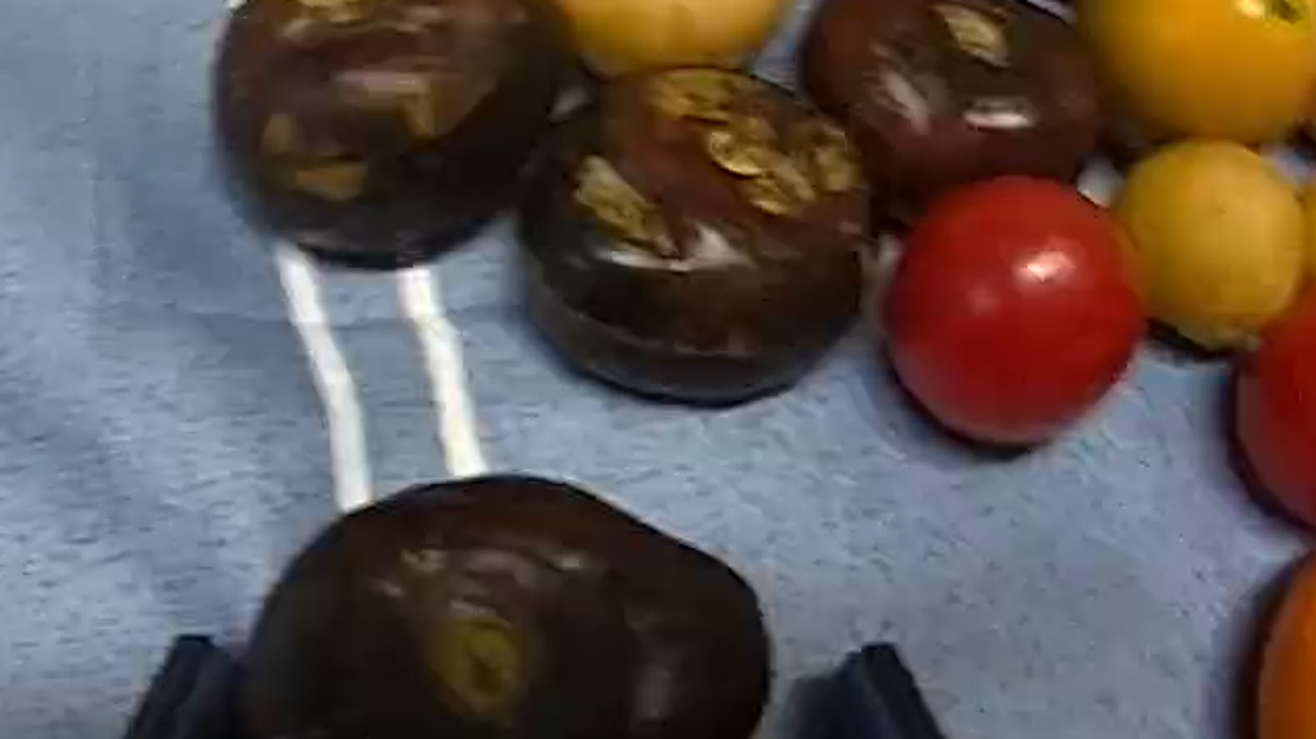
With only rightward moves allowed in the camera's view, which of the pale fruit @ (1215, 216) or the big dark purple fruit @ (696, 235) should be moved to close the gap between them? the big dark purple fruit
In the image, which direction should the pale fruit @ (1215, 216) be nudged to increase its distance from the dark purple round fruit @ (501, 694), left or right? right
